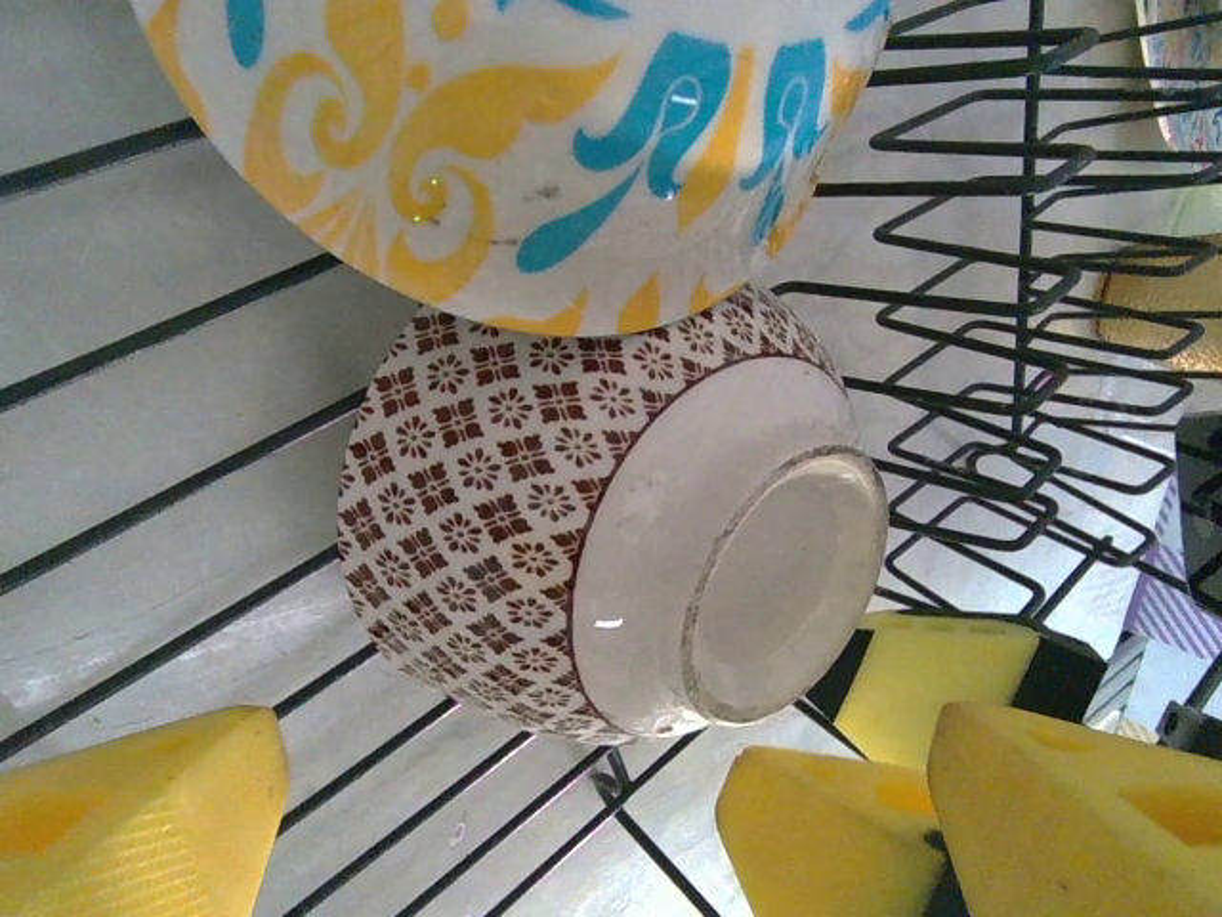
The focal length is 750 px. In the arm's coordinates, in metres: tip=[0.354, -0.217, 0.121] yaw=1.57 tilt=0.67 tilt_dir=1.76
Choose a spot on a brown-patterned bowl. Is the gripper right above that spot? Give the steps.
Brown-patterned bowl: pixel (613, 539)
Where the gripper would land: (481, 638)
Error right in the picture: about 0.015 m
Error up in the picture: about 0.017 m
Picture right, in the arm's axes = (cos(yaw), sin(yaw)) = (cos(1.57), sin(1.57)) = (0.001, 1.000)
Picture up, in the arm's axes = (-sin(yaw), cos(yaw)) = (-1.000, 0.001)
Move = error right * picture right + error up * picture up = 0.015 * (0.001, 1.000) + 0.017 * (-1.000, 0.001) = (-0.017, 0.015) m
New position = tip + move = (0.354, -0.217) + (-0.017, 0.015) = (0.337, -0.202) m
Length of the move = sqrt((-0.017)^2 + 0.015^2) = 0.023 m
Lined up (within 0.02 m)? 0.023 >= 0.02, so no
